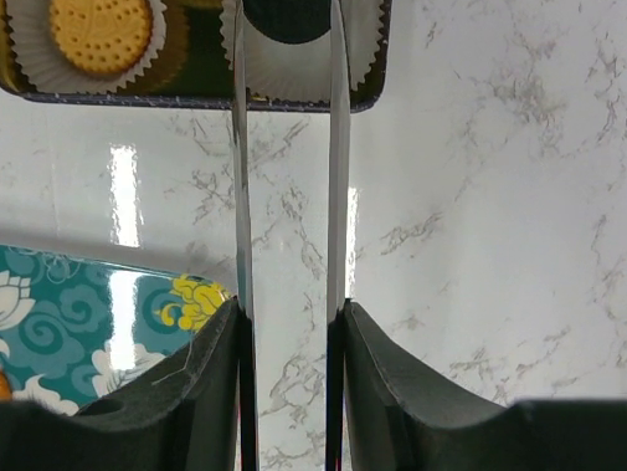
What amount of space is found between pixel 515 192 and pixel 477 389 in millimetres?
125

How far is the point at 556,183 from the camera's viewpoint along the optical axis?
27.8cm

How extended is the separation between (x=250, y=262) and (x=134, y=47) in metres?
0.126

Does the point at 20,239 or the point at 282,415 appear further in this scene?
the point at 282,415

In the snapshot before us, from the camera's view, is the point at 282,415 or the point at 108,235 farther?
the point at 282,415

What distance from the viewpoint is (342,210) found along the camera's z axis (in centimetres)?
27.5

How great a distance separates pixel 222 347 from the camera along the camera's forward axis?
10.5cm

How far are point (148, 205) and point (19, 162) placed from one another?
0.242 feet

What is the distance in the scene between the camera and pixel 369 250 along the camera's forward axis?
28.2 centimetres

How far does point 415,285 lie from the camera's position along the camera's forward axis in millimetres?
288

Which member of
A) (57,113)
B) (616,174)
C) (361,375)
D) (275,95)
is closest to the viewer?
(361,375)

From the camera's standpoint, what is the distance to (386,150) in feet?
0.884

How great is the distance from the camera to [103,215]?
0.885 feet

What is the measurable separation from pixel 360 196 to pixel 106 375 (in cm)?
18.6

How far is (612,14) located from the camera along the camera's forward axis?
0.850 feet

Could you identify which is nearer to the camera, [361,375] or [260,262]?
[361,375]

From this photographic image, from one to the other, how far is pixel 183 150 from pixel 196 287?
0.078m

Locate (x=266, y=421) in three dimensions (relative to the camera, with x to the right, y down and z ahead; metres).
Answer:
(-0.030, 0.118, 0.304)

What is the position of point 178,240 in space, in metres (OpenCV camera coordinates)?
(-0.077, 0.003, 0.275)

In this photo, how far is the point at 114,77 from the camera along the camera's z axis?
0.237m

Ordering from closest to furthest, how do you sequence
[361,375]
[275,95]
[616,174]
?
1. [361,375]
2. [275,95]
3. [616,174]

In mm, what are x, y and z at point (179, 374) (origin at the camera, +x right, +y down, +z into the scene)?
(-25, 26, 89)

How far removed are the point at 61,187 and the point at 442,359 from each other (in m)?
0.246
